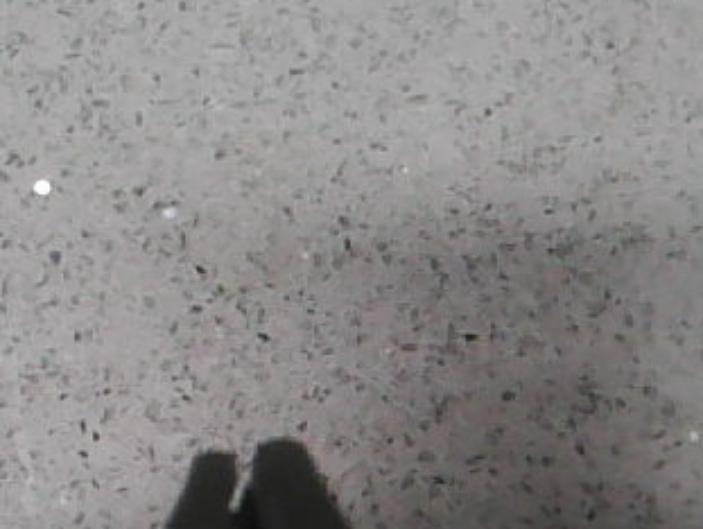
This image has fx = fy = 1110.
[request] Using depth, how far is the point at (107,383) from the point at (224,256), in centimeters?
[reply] 3.7 cm
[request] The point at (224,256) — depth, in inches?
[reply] 9.4 in
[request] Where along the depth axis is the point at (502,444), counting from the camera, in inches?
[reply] 9.5 in
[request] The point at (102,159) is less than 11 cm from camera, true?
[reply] no
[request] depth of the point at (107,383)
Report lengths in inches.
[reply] 9.1 in
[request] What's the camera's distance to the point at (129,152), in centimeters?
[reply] 24.1 cm
